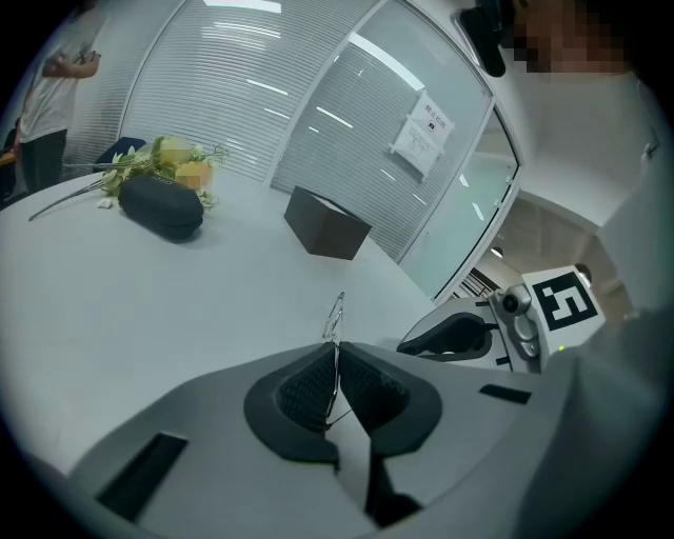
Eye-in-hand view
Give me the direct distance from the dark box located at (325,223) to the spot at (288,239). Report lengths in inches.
It's about 3.6 inches.
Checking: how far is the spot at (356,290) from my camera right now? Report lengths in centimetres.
It's about 28.3 centimetres away.
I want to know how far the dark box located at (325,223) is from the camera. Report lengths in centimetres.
Roughly 28.8 centimetres.
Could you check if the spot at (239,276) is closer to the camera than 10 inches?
yes
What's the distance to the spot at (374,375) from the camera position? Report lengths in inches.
Depth: 2.7 inches.
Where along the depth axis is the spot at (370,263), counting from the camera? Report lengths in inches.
Its depth is about 17.3 inches.
